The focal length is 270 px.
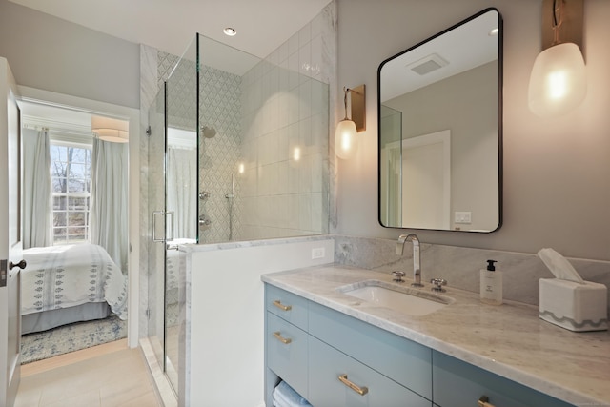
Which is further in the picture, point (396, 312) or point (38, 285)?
point (38, 285)

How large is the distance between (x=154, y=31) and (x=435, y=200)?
2.56 m

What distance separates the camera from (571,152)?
3.32ft

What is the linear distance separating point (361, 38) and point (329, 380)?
1.99 meters

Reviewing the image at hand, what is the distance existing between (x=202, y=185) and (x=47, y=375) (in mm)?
1925

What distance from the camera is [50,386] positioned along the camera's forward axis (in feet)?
6.19

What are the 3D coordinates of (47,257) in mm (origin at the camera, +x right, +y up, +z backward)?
(-2827, -596, -3002)

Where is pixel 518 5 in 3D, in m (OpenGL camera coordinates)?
(0.88, 0.82, -1.13)

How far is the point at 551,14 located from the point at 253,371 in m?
2.12

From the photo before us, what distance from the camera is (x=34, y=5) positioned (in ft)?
6.53

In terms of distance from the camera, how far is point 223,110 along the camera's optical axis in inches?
79.0

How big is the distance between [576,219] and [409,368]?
2.68 feet

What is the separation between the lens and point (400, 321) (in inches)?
36.6

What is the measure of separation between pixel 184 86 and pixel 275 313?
1494 millimetres

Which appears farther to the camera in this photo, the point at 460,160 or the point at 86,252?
the point at 86,252

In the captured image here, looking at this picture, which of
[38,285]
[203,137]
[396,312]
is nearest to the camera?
[396,312]

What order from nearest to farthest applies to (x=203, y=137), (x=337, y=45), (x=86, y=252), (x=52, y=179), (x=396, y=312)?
(x=396, y=312) → (x=203, y=137) → (x=337, y=45) → (x=86, y=252) → (x=52, y=179)

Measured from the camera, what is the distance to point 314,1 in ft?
6.56

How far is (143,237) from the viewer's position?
2.51 meters

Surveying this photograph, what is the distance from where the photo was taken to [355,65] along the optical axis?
6.12ft

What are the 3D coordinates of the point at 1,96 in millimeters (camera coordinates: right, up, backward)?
(-1608, 566, -1450)

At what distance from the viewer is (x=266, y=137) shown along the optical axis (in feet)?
7.21

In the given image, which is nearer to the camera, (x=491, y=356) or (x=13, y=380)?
(x=491, y=356)
